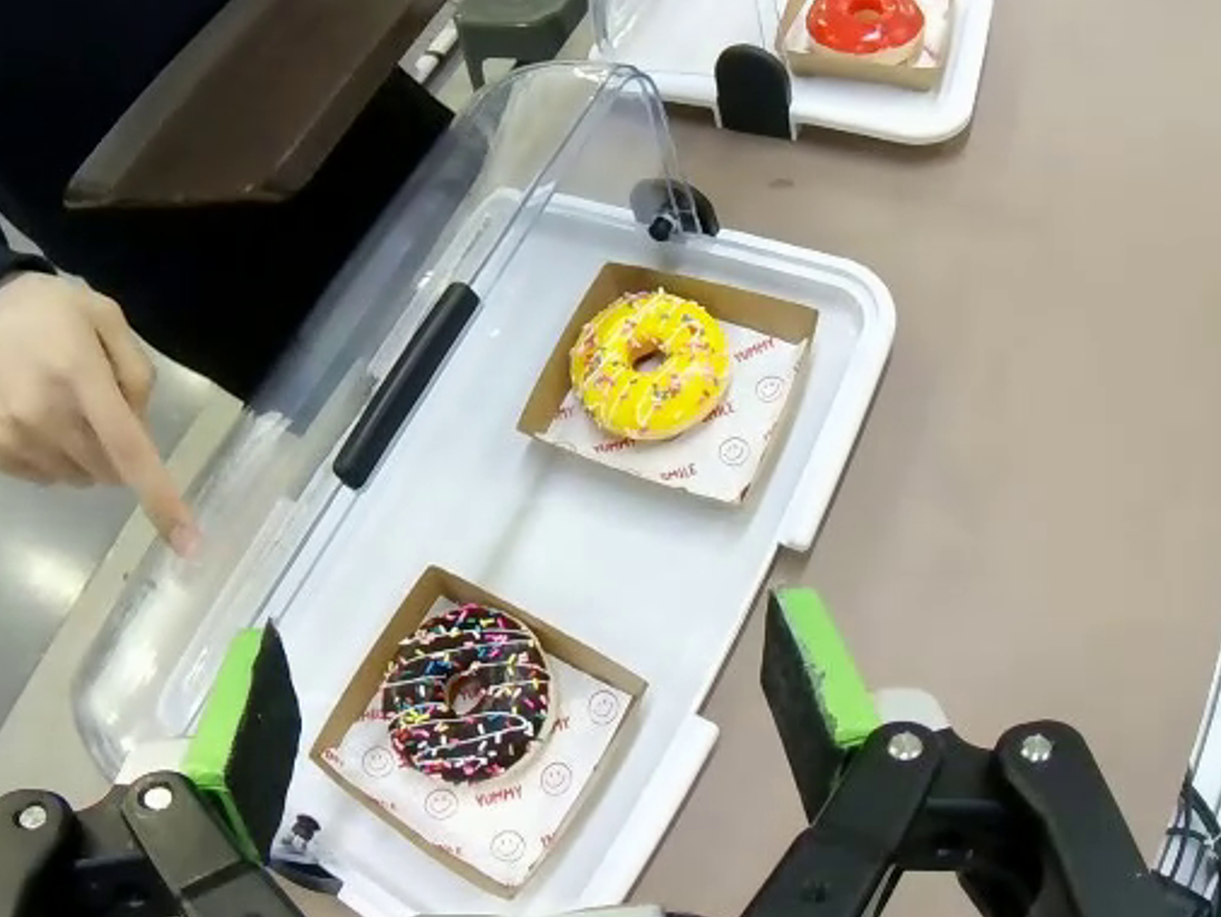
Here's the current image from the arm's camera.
Input: Test: the yellow donut @ [638, 406] width greater than 4 cm? Answer in JSON.
Output: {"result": true}
